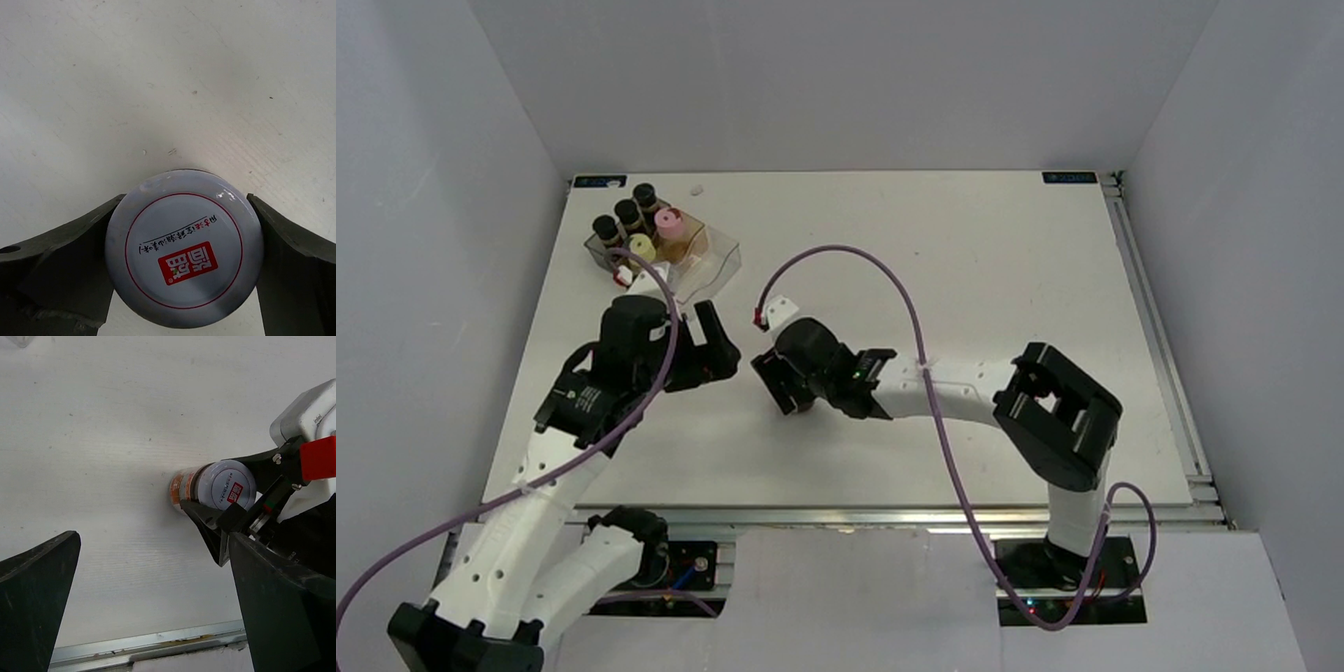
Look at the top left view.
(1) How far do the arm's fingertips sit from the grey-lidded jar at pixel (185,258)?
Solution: 0.051m
